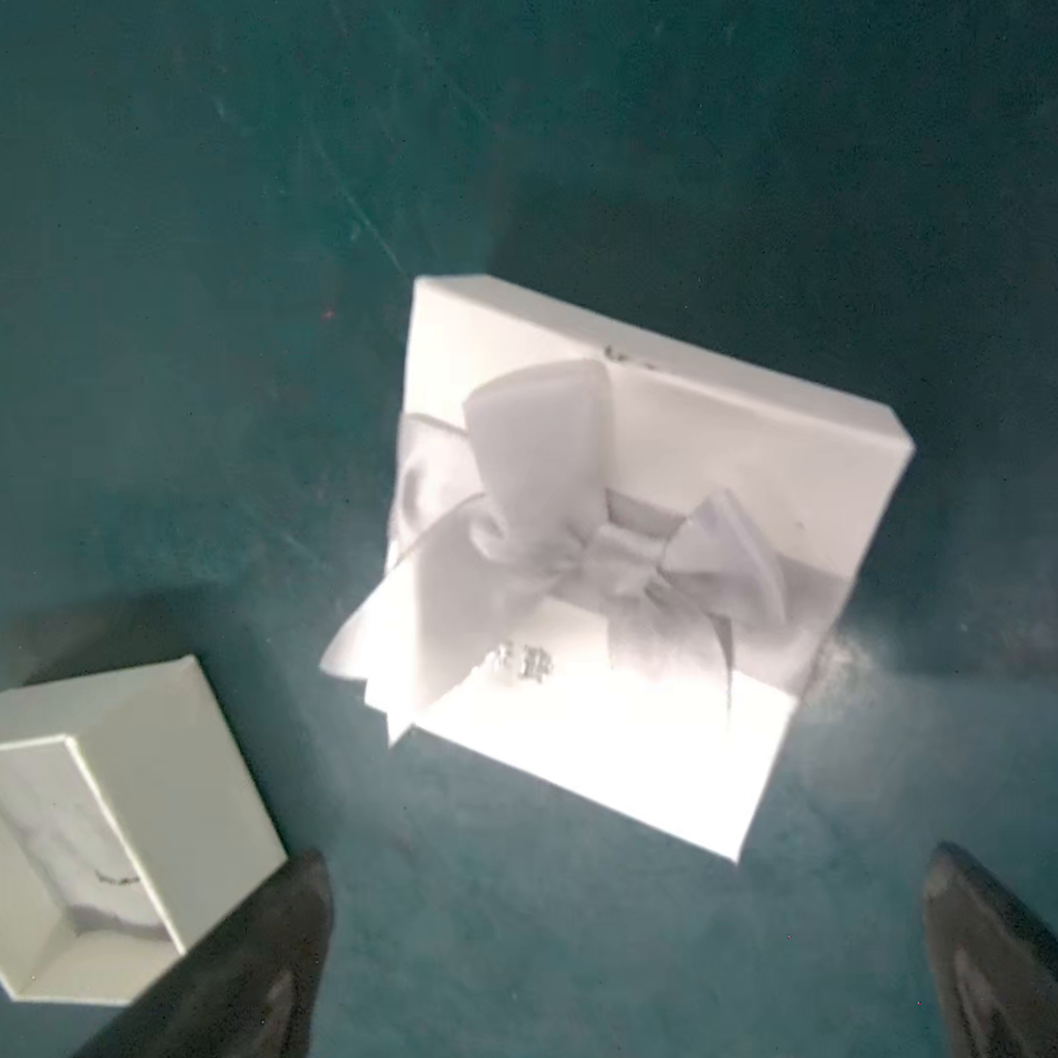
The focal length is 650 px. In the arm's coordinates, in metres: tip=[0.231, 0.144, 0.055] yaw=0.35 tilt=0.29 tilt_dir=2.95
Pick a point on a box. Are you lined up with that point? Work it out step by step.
Box: pixel (72, 803)
Going straight down, the gripper lands at: (644, 807)
Gap right in the picture ~ -0.153 m
Gap up in the picture ~ -0.040 m
Picture right, in the arm's axes = (cos(yaw), sin(yaw)) = (cos(0.35), sin(0.35)) = (0.939, 0.343)
Picture up, in the arm's axes = (-sin(yaw), cos(yaw)) = (-0.343, 0.939)
Move = gap right * picture right + gap up * picture up = -0.153 * (0.939, 0.343) + (-0.040) * (-0.343, 0.939) = (-0.130, -0.090) m
Goal = tip + move = (0.231, 0.144) + (-0.130, -0.090) = (0.101, 0.054) m
Distance to move = sqrt((-0.130)**2 + (-0.090)**2) = 0.158 m
Lined up (within 0.02 m)? 0.158 >= 0.02, so no
